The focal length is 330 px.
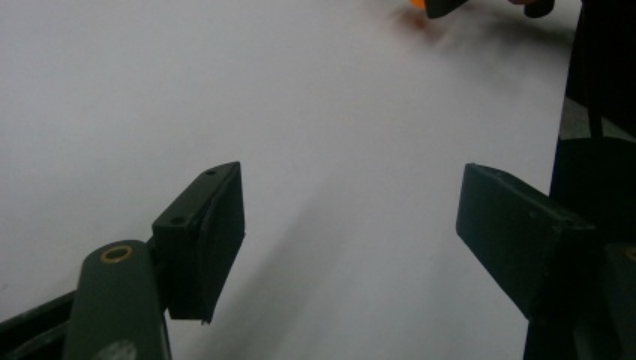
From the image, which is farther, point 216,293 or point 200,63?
point 200,63

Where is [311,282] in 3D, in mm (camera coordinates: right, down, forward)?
(-3, 44, 140)

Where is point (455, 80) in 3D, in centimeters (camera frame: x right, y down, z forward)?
(10.5, -7.7, 24.8)

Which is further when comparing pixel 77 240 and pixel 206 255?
pixel 77 240

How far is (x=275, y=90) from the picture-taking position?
202mm

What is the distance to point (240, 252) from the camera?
0.464ft

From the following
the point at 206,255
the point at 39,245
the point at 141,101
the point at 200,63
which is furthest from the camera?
the point at 200,63

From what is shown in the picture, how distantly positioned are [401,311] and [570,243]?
0.279 feet

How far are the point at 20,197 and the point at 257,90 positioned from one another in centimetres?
12.5

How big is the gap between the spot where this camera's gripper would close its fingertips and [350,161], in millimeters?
72

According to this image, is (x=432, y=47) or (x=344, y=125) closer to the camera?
(x=344, y=125)

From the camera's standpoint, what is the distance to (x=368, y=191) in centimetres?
17.3

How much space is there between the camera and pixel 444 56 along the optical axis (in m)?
0.264

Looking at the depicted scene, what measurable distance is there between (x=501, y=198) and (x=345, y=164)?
10.0 cm

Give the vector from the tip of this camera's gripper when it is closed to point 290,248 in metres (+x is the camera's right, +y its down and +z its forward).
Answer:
(-0.022, 0.029, 0.035)

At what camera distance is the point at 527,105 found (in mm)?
249

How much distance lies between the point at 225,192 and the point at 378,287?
92 mm

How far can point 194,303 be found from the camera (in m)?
0.071

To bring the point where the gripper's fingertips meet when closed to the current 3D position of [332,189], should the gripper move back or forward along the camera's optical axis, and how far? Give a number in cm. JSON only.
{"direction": "forward", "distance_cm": 5.8}

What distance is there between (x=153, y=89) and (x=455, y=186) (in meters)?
0.181

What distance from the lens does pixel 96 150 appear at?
0.509 feet

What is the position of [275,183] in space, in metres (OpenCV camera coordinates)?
(-0.022, 0.002, 0.164)

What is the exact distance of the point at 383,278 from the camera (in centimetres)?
14.8

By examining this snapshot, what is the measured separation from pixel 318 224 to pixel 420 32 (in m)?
0.210

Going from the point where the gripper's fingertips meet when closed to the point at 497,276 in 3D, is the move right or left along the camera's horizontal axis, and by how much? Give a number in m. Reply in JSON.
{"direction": "right", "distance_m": 0.039}

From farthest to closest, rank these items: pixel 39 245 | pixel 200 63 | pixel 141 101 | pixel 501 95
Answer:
pixel 501 95, pixel 200 63, pixel 141 101, pixel 39 245

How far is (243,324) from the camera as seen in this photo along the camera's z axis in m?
0.126
